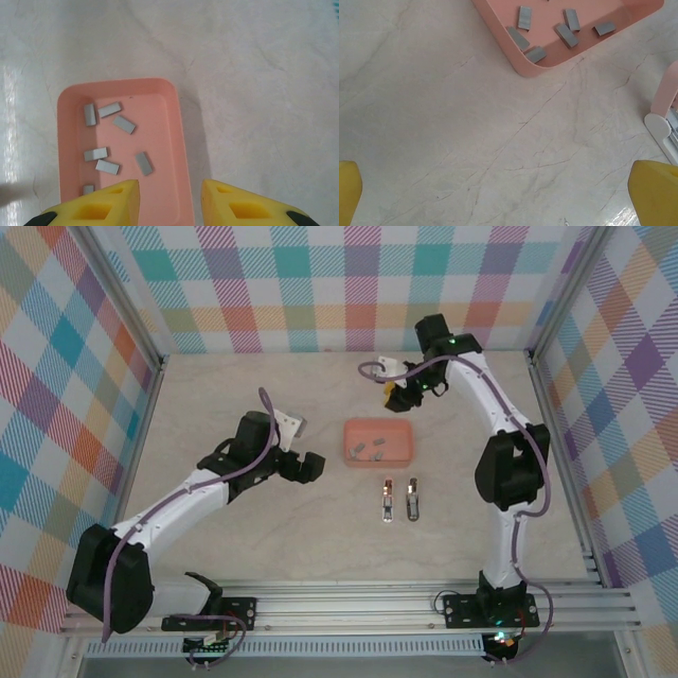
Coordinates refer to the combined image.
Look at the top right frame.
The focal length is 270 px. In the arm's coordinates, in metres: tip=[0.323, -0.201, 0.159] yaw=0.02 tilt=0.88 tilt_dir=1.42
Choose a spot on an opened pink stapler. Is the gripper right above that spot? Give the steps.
Opened pink stapler: at (673, 114)
Spot straight below the gripper: (459, 184)
Gap right in the picture ≈ 0.198 m
Gap up in the picture ≈ 0.060 m
Picture right, in the arm's axes = (cos(yaw), sin(yaw)) = (cos(0.02), sin(0.02)) = (1.000, 0.020)
Picture up, in the arm's axes = (-sin(yaw), cos(yaw)) = (-0.020, 1.000)
Move = gap right × picture right + gap up × picture up = 0.198 × (1.000, 0.020) + 0.060 × (-0.020, 1.000) = (0.197, 0.064) m
Target = tip + move = (0.323, -0.201) + (0.197, 0.064) = (0.520, -0.137) m
Length of the move = √(0.197² + 0.064²) = 0.207 m
Lined up (within 0.02 m)? 0.207 ≥ 0.02, so no
